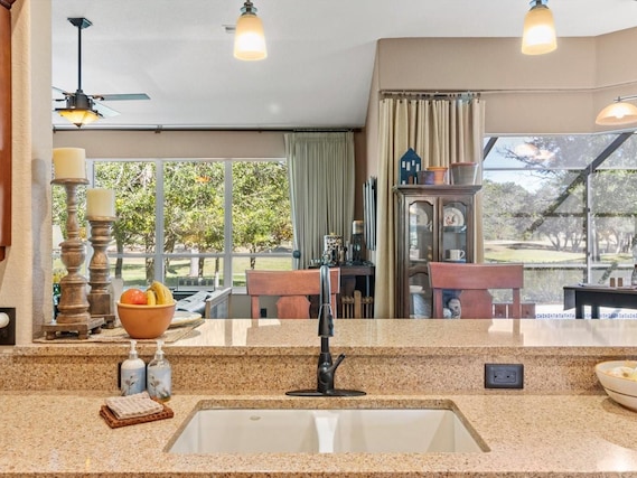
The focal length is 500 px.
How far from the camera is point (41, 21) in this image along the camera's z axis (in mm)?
1440

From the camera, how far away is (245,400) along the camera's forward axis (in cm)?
130

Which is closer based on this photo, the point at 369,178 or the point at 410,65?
the point at 410,65

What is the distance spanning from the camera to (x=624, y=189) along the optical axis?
4.78 metres

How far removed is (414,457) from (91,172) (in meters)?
6.60

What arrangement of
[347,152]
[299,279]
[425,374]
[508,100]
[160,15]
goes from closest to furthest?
[425,374] < [299,279] < [160,15] < [508,100] < [347,152]

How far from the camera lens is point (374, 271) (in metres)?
4.64

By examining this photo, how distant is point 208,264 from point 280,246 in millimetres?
991

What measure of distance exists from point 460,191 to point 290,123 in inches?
115

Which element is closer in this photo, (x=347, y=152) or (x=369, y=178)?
(x=369, y=178)

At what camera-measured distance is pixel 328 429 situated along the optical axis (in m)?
1.28

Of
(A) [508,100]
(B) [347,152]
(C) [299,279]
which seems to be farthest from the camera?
(B) [347,152]

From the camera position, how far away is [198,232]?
6.62 m

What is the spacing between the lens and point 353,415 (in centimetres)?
129

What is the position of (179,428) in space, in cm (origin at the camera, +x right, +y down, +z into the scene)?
(-31, 42, 111)

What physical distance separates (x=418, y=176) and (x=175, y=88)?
2.76 metres

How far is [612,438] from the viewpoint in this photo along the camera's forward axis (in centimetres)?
103

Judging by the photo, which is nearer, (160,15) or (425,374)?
(425,374)

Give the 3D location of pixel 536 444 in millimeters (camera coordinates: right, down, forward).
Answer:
(438, 414, 999)

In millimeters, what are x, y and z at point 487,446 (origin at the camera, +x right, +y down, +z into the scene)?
(341, 418, 1003)

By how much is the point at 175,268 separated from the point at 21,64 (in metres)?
5.48

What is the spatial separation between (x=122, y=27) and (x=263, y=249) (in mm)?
3361

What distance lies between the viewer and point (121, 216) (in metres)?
6.67
